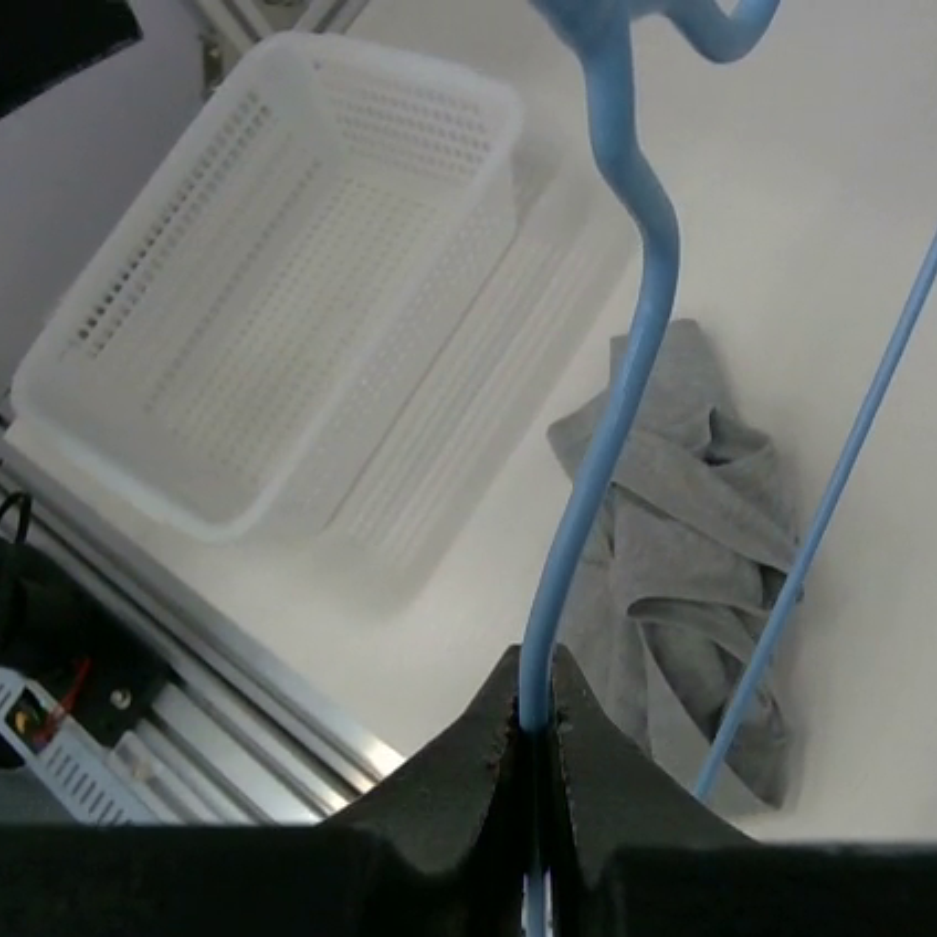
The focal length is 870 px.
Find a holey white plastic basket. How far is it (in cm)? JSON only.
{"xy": [226, 365], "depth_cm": 67.7}
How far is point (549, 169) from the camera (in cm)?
65.1
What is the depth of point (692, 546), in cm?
44.8
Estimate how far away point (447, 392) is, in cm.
61.1
